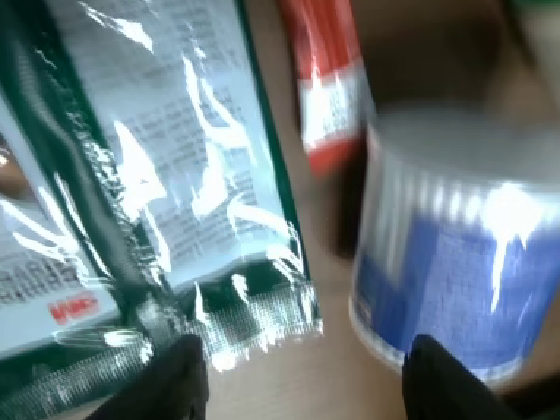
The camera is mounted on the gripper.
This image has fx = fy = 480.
[request] Need to know the nearer one: pixel (206, 256) or pixel (456, 309).
[reply] pixel (456, 309)
[request] How far from the camera would you say pixel (53, 85) is? In mm, please.
[reply] 134
[request] Depth to pixel (315, 394), please. In mm, please.
[reply] 257
[request] Estimate the camera's range to pixel (506, 343). In mm, please.
[reply] 162
